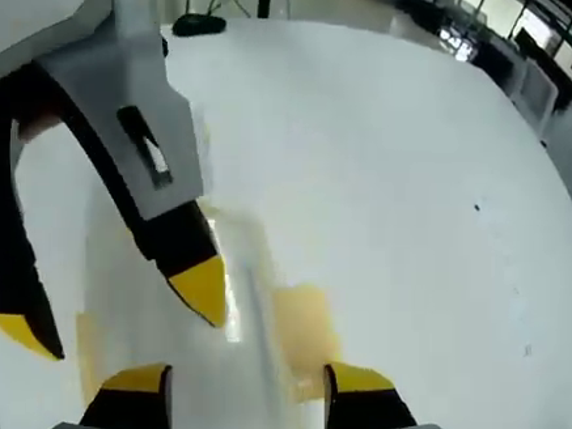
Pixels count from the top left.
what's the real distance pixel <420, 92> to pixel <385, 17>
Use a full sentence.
The vector from pixel <420, 92> to pixel <385, 17> has a length of 3583 millimeters.
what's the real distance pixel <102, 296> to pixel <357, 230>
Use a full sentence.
The vector from pixel <102, 296> to pixel <357, 230> has a length of 234 millimeters.
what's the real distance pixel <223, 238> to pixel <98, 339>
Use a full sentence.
The vector from pixel <223, 238> to pixel <98, 339> has a length of 136 millimeters.
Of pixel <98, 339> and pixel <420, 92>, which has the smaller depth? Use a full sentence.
In this photo, of pixel <98, 339> and pixel <420, 92>, the one closer to the camera is pixel <98, 339>.
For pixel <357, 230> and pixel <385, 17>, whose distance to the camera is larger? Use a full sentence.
Between pixel <385, 17> and pixel <357, 230>, the one that lies farther from the camera is pixel <385, 17>.
